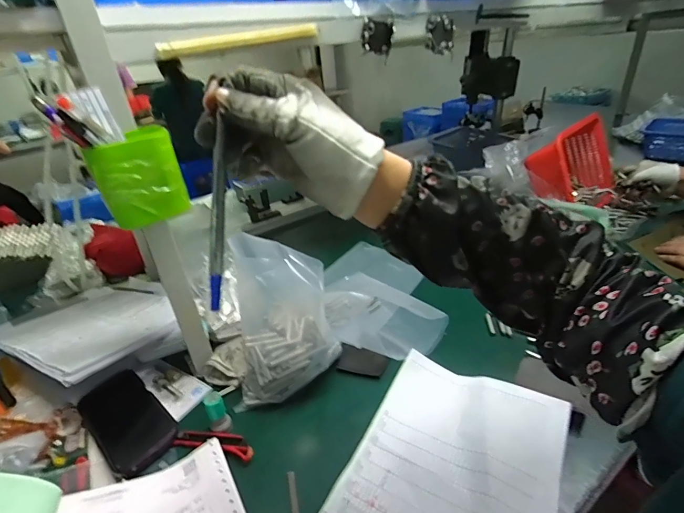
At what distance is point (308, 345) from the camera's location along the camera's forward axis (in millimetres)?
489

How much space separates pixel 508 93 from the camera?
51.47 inches

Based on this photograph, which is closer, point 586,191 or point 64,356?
point 64,356

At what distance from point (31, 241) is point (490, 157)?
1.167m

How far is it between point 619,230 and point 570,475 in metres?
0.675

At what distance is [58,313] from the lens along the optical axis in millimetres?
670

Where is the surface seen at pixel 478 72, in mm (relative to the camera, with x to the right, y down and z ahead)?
(489, -656, 1329)

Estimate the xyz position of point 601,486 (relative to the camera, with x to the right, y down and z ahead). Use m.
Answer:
(0.275, 0.244, 0.394)

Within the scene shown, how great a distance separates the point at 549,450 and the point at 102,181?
21.33 inches

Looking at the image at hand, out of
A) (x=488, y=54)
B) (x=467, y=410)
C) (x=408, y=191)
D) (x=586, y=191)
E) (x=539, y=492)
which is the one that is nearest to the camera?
(x=408, y=191)

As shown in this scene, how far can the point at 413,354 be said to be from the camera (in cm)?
53.6

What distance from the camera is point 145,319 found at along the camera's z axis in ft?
2.004

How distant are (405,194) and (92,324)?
1.977ft

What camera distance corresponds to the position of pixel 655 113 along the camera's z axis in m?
1.694

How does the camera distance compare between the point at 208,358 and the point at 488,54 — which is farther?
the point at 488,54

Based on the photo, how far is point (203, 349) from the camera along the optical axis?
543 mm

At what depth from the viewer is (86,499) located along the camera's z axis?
38.6 cm

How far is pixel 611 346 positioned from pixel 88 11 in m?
0.499

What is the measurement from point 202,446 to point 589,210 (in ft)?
2.818

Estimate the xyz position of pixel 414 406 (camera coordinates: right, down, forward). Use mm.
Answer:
(95, 195, 486)

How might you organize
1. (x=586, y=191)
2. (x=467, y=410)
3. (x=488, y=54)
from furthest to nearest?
(x=488, y=54) → (x=586, y=191) → (x=467, y=410)

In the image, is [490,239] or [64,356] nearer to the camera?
[490,239]

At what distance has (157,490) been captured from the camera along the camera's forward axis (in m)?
0.414
